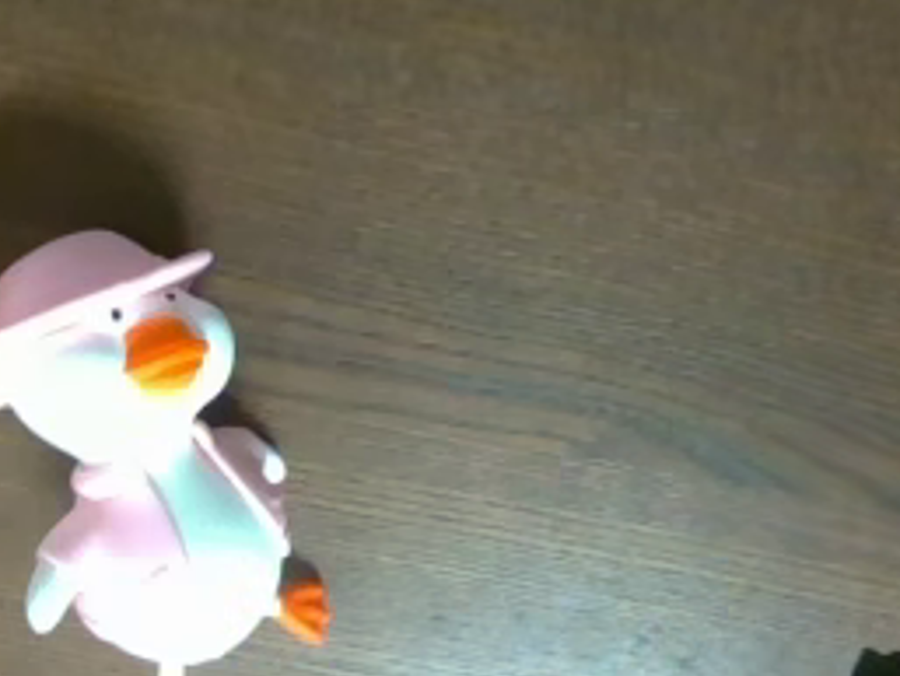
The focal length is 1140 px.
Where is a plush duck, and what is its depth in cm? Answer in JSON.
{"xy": [99, 355], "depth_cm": 24.6}
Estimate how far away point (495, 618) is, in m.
0.316
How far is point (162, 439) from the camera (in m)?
0.259
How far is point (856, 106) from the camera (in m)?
0.306
